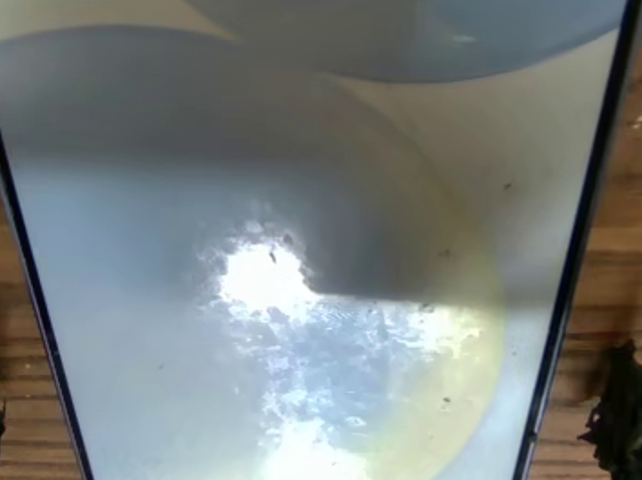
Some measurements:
1. To point the jaws dead-on at the phone located at (298, 192), how much should they move horizontally and vertically in the gripper frame?
Shift 0.3 cm right and 3.8 cm up.
